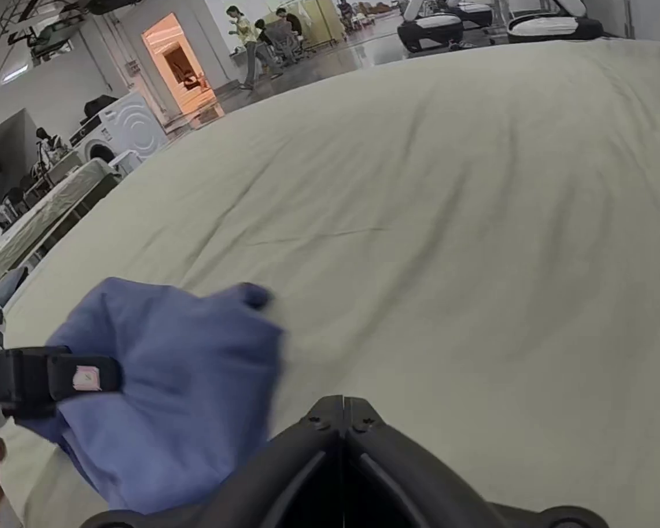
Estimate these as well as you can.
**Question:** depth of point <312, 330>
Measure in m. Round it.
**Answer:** Roughly 0.22 m.

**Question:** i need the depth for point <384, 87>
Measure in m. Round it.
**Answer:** Looks like 0.62 m.

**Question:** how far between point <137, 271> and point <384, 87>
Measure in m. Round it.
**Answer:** Roughly 0.58 m in a straight line.

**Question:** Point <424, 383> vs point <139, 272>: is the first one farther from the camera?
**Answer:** Nope.

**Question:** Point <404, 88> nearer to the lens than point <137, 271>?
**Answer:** Nope.

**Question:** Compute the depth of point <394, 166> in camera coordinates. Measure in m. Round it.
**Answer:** Point <394, 166> sits about 0.34 m away.

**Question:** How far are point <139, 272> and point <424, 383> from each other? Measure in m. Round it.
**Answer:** I'd say 0.38 m.

